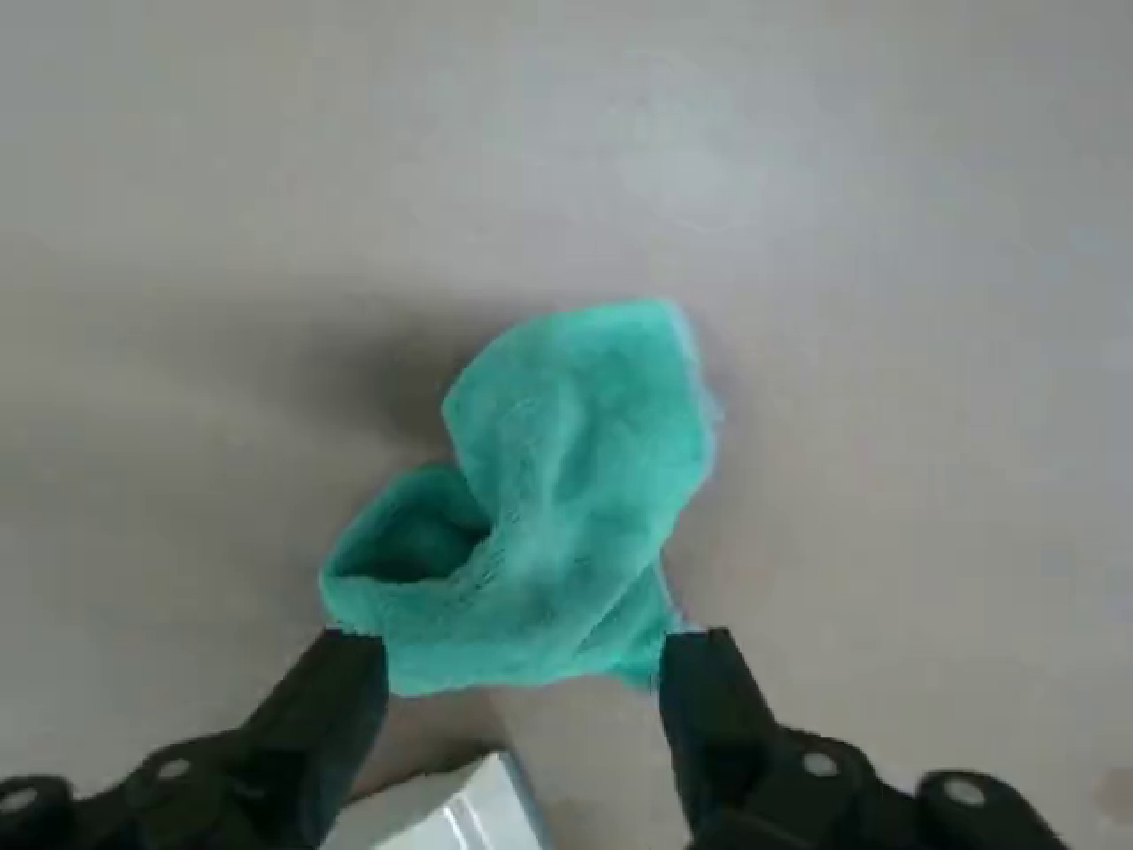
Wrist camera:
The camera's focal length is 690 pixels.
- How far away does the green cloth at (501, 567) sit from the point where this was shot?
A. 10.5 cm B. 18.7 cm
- B
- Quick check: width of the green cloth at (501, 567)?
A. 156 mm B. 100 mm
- B
